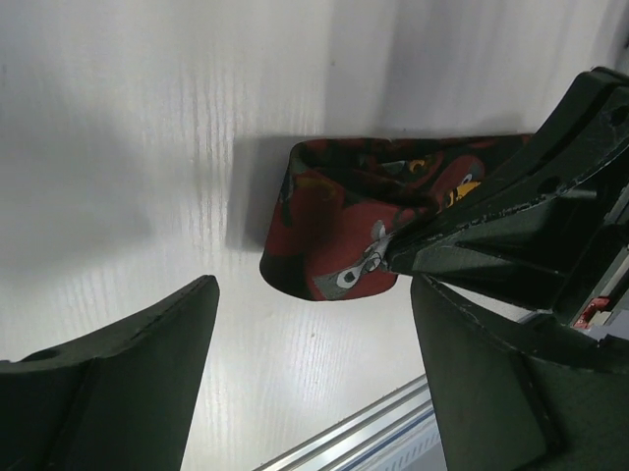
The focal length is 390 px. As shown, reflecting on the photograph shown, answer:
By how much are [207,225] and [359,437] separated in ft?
0.864

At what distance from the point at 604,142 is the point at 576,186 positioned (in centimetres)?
2.0

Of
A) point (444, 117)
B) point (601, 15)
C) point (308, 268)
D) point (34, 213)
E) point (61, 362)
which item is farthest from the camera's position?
point (601, 15)

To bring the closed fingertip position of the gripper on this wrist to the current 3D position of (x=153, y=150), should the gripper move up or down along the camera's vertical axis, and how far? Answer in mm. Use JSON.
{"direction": "up", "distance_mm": 51}

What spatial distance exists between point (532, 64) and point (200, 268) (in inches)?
11.61

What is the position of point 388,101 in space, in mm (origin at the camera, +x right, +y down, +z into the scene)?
(42, -77, 220)

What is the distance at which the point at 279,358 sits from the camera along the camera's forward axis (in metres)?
0.240

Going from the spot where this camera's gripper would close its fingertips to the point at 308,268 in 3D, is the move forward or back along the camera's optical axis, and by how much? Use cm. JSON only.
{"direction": "forward", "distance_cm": 2.5}

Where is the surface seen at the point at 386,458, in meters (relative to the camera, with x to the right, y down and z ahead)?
(0.073, 0.231, 0.389)

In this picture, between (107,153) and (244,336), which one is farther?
(244,336)

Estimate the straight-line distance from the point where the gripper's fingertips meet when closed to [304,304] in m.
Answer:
0.091

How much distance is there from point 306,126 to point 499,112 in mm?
185

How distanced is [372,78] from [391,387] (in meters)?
0.264

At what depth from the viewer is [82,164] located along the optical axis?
0.139 m

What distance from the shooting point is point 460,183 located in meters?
0.256

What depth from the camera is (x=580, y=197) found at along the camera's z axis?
16.4 cm

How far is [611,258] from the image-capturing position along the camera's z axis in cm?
16.1

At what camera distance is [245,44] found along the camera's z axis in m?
0.160

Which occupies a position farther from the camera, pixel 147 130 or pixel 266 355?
pixel 266 355

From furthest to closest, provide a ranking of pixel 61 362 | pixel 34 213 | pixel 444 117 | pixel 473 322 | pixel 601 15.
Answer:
pixel 601 15 → pixel 444 117 → pixel 34 213 → pixel 473 322 → pixel 61 362

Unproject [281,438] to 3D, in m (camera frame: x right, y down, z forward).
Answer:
(-0.024, 0.145, 0.271)

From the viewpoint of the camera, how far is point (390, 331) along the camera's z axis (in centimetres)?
30.9

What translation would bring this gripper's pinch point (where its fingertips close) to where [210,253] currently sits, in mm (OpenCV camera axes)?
(-49, -9, 35)

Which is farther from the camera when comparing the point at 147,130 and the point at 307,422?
the point at 307,422

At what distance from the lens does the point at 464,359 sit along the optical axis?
0.316 feet

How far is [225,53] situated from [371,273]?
115mm

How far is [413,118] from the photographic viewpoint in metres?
0.238
